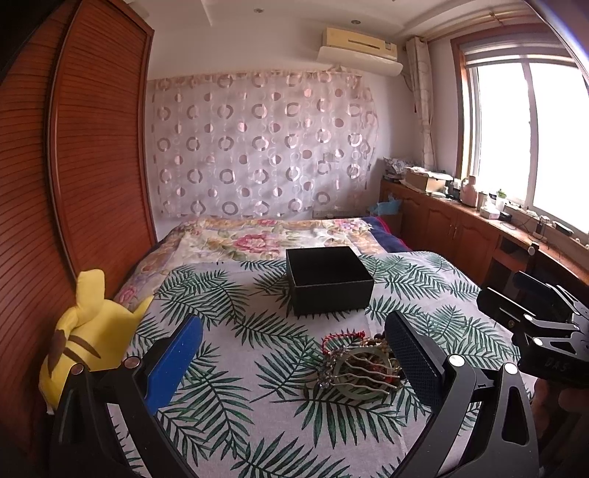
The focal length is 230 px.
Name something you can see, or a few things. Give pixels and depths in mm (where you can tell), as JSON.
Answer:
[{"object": "floral blanket", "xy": [257, 238], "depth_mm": 1348}, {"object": "yellow plush toy", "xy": [86, 338]}, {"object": "open black box", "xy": [328, 281]}, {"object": "brown wardrobe", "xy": [55, 183]}]

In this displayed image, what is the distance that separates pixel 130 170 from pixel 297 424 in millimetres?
1300

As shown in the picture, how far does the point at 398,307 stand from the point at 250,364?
261 millimetres

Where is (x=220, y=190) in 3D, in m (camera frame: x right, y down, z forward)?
(-0.720, -0.583, 2.077)

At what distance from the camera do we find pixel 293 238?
53.31 inches

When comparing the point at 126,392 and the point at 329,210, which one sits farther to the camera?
the point at 329,210

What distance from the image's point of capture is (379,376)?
223 mm

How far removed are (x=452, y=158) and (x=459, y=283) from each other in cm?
189.4

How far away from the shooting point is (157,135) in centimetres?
170.7

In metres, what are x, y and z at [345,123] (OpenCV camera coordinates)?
(0.503, -1.254, 1.946)

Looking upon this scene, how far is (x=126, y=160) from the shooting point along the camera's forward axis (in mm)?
860

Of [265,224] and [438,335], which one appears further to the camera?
[265,224]

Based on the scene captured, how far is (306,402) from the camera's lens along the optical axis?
21.1 centimetres

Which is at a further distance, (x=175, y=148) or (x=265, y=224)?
(x=175, y=148)

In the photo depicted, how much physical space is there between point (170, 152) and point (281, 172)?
1134 millimetres

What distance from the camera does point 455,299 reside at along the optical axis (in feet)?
1.192

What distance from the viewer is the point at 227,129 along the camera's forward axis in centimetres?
183.7

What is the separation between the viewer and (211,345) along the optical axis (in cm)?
28.2
